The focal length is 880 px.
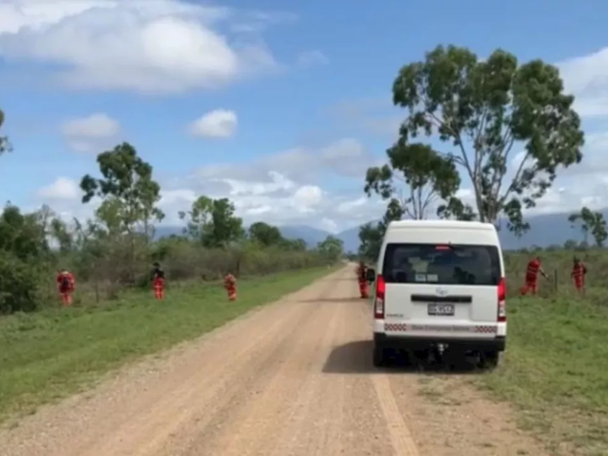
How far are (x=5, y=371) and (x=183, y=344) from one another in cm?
379

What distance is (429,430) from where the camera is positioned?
871cm

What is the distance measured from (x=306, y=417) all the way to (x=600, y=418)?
308cm

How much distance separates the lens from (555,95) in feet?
129

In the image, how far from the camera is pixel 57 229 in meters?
62.0

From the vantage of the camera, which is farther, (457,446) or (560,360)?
(560,360)

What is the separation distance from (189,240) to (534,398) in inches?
2669

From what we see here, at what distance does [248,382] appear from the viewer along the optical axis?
12059 millimetres

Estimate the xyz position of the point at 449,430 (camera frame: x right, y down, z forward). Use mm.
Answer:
(1445, 2011, 8696)

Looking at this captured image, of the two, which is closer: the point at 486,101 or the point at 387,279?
the point at 387,279

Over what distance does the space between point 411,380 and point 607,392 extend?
9.03 feet

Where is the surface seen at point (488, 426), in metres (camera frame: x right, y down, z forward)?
(1.87, 2.01, 8.84)

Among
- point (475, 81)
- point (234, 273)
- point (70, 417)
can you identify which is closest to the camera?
point (70, 417)

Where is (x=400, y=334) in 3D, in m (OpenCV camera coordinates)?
(1.43, 1.58, 12.94)

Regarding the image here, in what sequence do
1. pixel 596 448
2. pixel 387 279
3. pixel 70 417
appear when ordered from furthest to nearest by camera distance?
pixel 387 279 > pixel 70 417 > pixel 596 448

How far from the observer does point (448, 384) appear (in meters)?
11.8

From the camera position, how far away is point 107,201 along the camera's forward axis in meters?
58.7

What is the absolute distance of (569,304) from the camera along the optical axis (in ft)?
84.2

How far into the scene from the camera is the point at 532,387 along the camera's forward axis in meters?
11.3

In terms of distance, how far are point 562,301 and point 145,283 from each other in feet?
101

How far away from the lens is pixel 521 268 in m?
51.7

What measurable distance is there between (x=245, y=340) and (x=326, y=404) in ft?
25.9

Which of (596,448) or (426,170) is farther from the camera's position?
(426,170)
